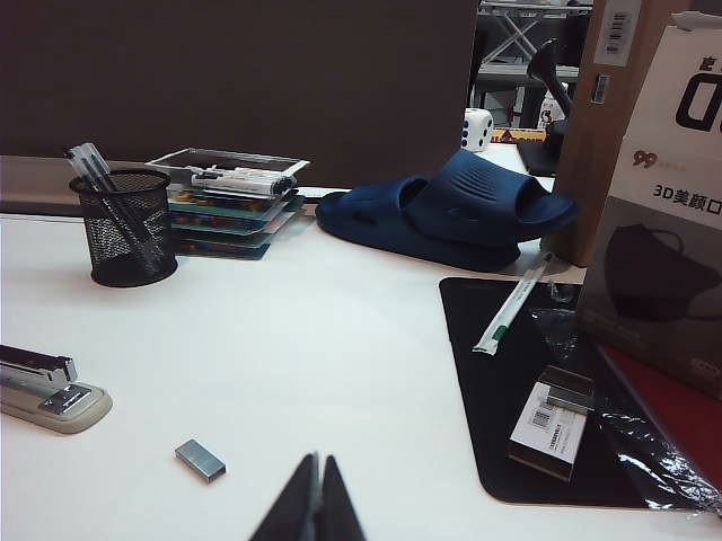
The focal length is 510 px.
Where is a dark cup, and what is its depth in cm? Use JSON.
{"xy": [126, 219], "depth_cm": 49.8}
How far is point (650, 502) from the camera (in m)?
0.299
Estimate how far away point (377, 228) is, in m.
0.629
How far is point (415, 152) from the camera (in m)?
0.774
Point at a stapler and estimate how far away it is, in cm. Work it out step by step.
Position in the image: (41, 393)
Edges: (46, 426), (59, 356)
Size in pixels = sqrt((59 - 46)^2 + (426 - 356)^2) = 71 px
True size ≈ 4.4 cm
Distance = focal length * true size / size in pixels = 510 * 4.4 / 71 = 31.6 cm
